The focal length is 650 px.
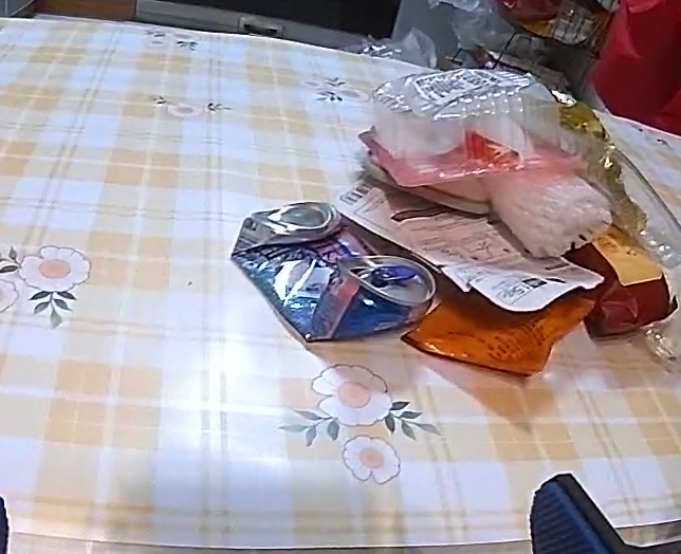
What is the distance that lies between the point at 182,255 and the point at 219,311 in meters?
0.049

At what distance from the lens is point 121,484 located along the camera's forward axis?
0.240 m

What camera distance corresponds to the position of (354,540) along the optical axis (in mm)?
250

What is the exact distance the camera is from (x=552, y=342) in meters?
0.366

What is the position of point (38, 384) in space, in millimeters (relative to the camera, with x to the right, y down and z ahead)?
(-134, 48, 266)

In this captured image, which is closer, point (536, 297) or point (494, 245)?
point (536, 297)

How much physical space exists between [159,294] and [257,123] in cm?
23.0

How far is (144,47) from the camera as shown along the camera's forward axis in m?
0.608

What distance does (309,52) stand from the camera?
0.695 meters

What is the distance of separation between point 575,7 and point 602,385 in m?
1.445

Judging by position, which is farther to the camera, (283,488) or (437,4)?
(437,4)

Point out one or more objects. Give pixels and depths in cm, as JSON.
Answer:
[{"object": "receipt", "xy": [471, 255], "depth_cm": 38.3}, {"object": "orange wrapper", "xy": [502, 334], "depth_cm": 35.8}, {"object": "checked table", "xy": [16, 250], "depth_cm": 33.0}, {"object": "crushed blue can", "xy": [333, 281], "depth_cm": 33.2}]

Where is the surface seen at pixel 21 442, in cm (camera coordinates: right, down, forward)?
(-13.1, 6.9, 24.0)

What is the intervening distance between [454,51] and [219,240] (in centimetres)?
160.3

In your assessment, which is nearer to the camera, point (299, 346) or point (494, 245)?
point (299, 346)

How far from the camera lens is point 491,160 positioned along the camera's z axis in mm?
388

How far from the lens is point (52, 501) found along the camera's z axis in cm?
22.6

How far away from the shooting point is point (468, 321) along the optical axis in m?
0.371
